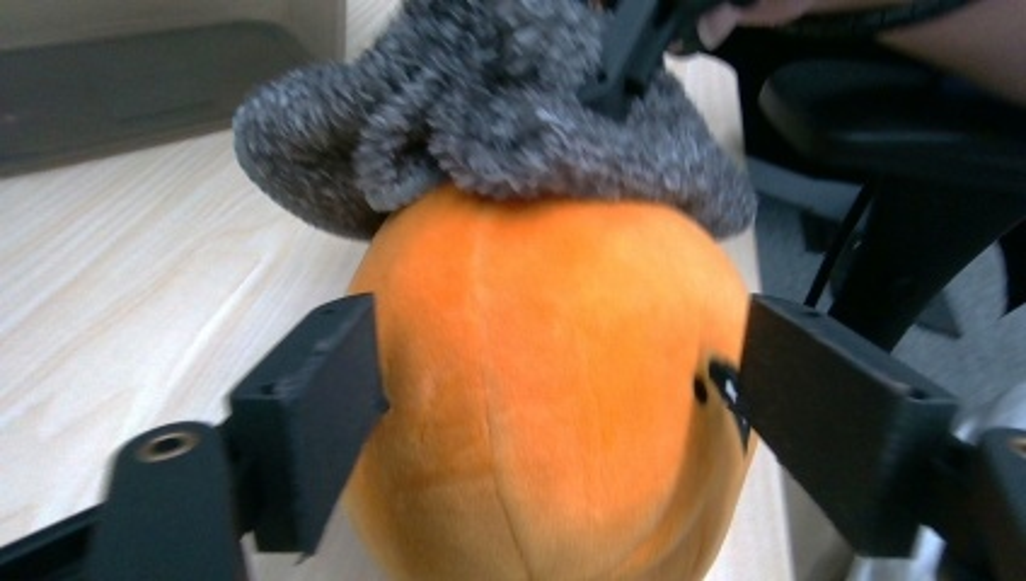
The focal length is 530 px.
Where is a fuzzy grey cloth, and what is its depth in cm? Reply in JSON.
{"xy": [528, 148], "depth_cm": 11.0}
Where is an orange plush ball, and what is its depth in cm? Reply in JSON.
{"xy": [552, 466], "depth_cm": 10.5}
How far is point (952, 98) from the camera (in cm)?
29.6
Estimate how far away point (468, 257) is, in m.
0.117
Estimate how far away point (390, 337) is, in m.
0.094
